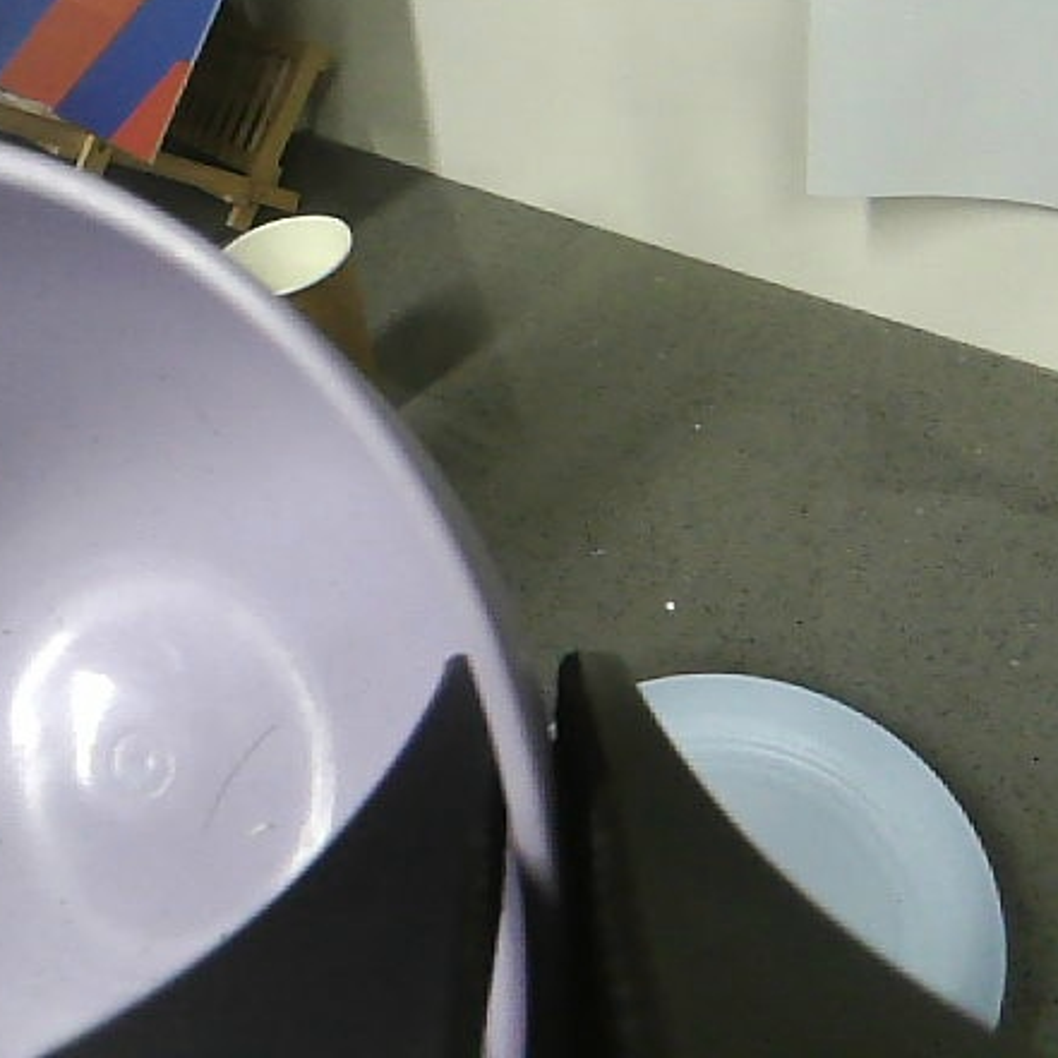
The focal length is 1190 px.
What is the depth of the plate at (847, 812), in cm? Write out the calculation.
Actual span: about 17.1 cm
Edge pixels: (688, 675), (1006, 949)
Span in the image = sqrt((1006 - 688)^2 + (949 - 675)^2) = 420 px
Depth = focal length * actual span / span in the image = 1190 * 17.1 / 420 = 48.5 cm
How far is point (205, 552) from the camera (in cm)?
16.0
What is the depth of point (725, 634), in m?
0.609
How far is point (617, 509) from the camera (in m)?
0.692
